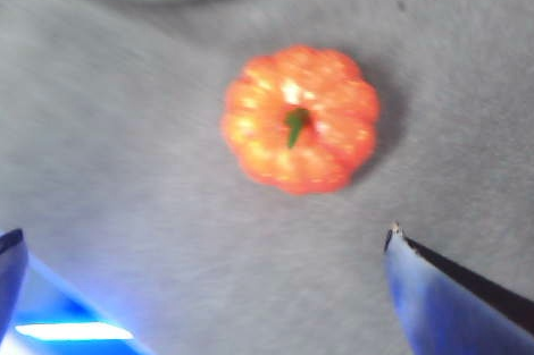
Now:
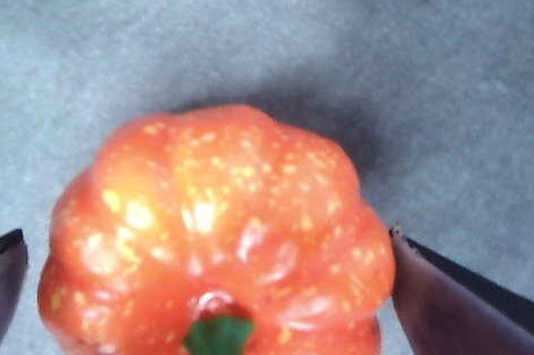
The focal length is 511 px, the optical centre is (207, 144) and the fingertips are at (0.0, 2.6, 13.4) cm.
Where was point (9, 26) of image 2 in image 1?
[205, 46]
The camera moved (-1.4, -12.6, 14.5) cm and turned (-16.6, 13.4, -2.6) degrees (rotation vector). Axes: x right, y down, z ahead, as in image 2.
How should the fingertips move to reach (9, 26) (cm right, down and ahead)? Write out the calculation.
Same point in image 1: (205, 46)
Lens distortion: small
Corrected for the turn = (205, 46) rotated by (16.6, -13.4, 2.6) degrees = (84, -131)
Shift in y = -131 − 26 = -157 px
Pixels from centre = -131 − 144 = -275 px
Depth = (focal length × move down − pixels from centre × move ahead) / shift = (511 × (-12.6) − (-275) × 14.5) / (-157) = (-6438.6 − (-3987.5)) / (-157) = -2451.1 / (-157) = 15.6 cm
Right of the camera = (x − centre x) × depth / focal length = (9 − 207) × 15.6 / 511 = -6.0 cm
Down from the camera = (y − centre y) × depth / focal length = (26 − 144) × 15.6 / 511 = -3.6 cm
Offset = (right, down, depth) − fingertips = (-6.0, -3.6, 15.6) − (0.0, 2.6, 13.4) = (-6.0, -6.2, 2.2) cm
Is that point where the fingertips would close? no
